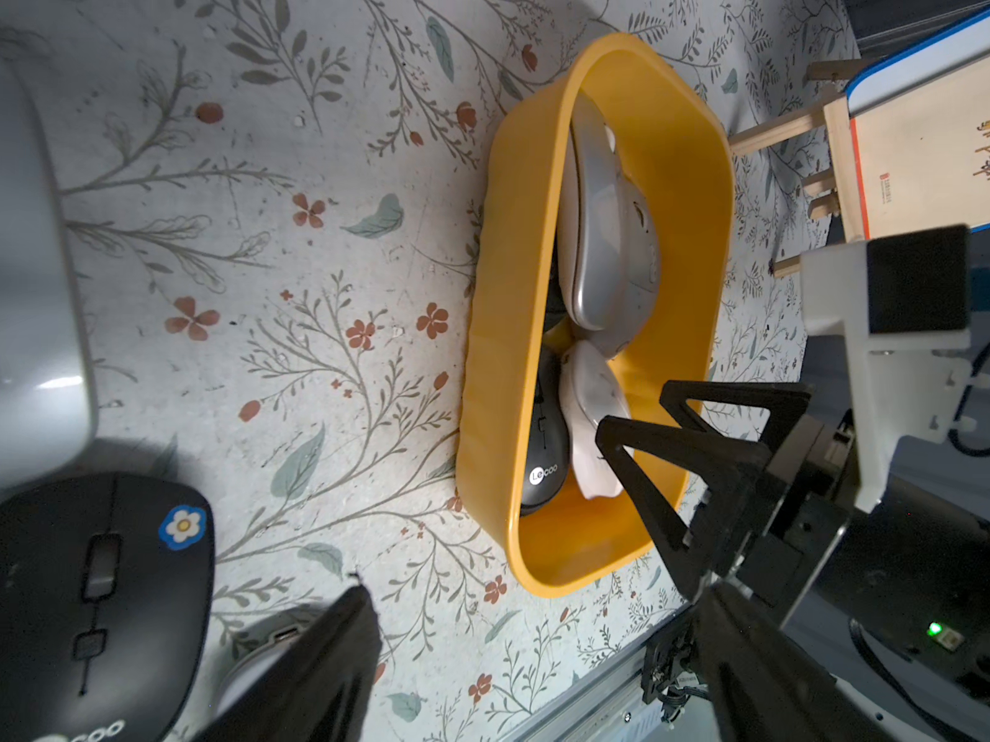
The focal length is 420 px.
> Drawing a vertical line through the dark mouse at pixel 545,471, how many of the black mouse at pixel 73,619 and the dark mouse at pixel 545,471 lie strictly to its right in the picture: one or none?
none
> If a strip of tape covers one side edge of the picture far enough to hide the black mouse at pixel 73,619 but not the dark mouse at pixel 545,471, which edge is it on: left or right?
left
